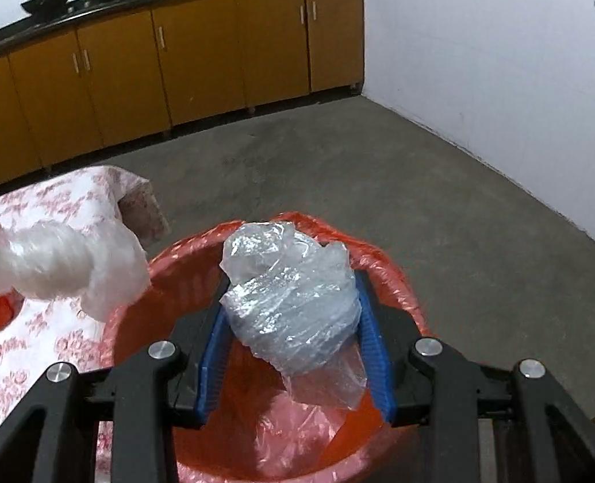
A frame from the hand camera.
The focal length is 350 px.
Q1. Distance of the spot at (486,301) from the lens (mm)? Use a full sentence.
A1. From the viewpoint of this photo, the spot at (486,301) is 867 mm away.

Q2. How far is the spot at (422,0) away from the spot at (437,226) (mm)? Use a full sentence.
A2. Taking depth into account, the spot at (422,0) and the spot at (437,226) are 1082 mm apart.

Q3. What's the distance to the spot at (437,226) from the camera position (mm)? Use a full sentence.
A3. In this image, the depth of the spot at (437,226) is roughly 1118 mm.

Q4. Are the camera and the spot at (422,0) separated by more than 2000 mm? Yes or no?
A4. no

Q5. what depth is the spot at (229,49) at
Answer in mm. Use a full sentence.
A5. The picture puts the spot at (229,49) at a depth of 1561 mm.

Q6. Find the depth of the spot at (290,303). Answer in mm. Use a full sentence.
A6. Relative to the camera, the spot at (290,303) sits at a depth of 101 mm.

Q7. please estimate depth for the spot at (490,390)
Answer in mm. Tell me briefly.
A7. The scene depth at the spot at (490,390) is 68 mm.

